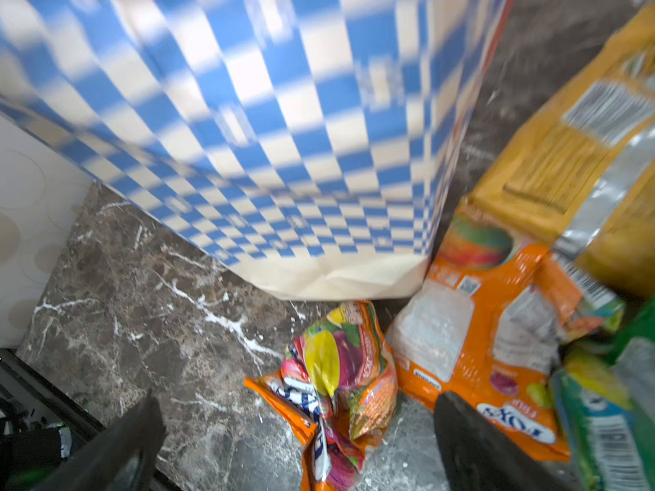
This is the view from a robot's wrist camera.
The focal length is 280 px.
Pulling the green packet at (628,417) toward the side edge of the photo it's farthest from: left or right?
left
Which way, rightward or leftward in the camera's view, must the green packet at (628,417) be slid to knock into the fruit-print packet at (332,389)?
leftward
